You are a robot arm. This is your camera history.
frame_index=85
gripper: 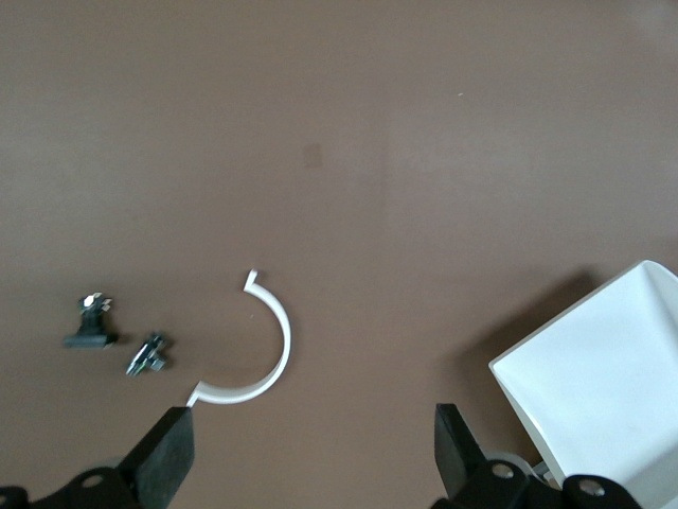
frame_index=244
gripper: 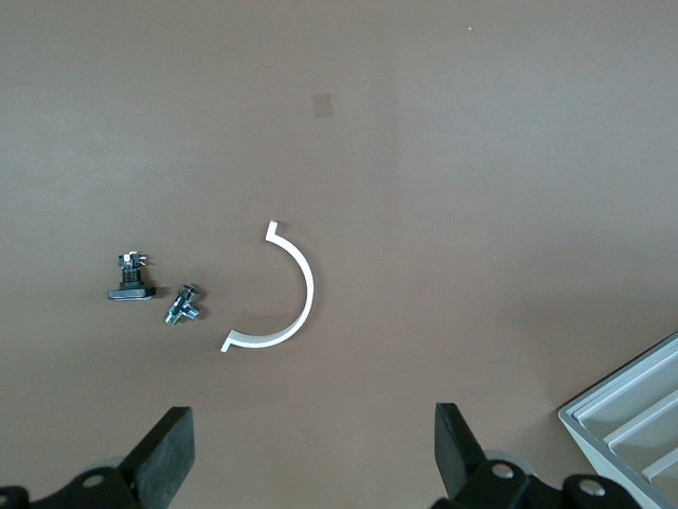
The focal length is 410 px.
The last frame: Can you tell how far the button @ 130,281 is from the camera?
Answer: 55.2 cm.
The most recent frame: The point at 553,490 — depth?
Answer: The point at 553,490 sits about 10.4 cm away.
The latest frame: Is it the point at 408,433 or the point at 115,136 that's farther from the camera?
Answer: It would be the point at 408,433.
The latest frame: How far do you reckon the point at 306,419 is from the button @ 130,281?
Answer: Around 31.8 cm, point to point.
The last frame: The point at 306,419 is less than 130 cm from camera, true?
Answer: Yes.
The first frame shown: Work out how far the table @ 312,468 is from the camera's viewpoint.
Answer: Maybe 57.9 cm.
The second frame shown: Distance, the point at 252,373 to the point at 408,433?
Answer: 25.1 cm
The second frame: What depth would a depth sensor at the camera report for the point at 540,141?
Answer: Roughly 55.4 cm.
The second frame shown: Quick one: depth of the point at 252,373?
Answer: 59.7 cm, roughly.
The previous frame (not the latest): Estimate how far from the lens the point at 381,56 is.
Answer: It's 52.6 cm away.
